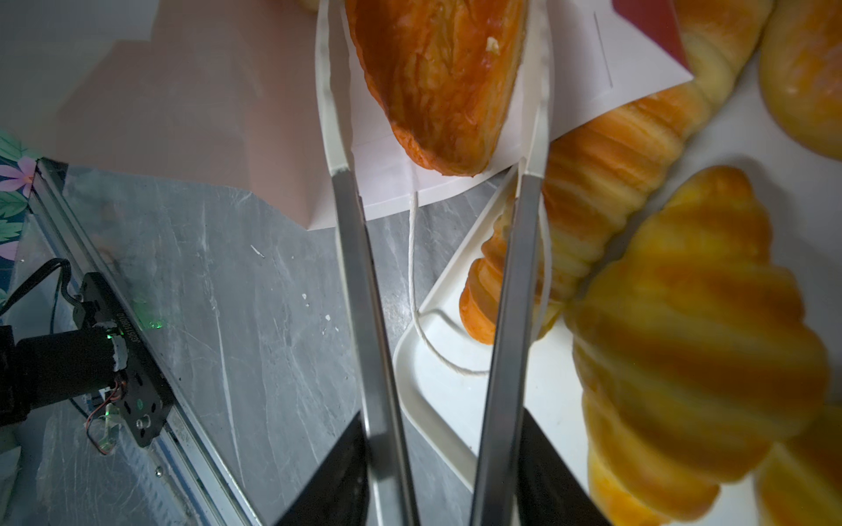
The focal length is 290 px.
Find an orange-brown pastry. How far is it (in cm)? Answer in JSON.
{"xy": [437, 51], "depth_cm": 12.6}
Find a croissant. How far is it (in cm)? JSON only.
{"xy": [700, 358], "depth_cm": 9.5}
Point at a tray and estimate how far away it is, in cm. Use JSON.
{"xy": [782, 159], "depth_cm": 12.2}
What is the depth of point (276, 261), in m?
0.244
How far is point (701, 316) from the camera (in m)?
0.097
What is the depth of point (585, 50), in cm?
12.2
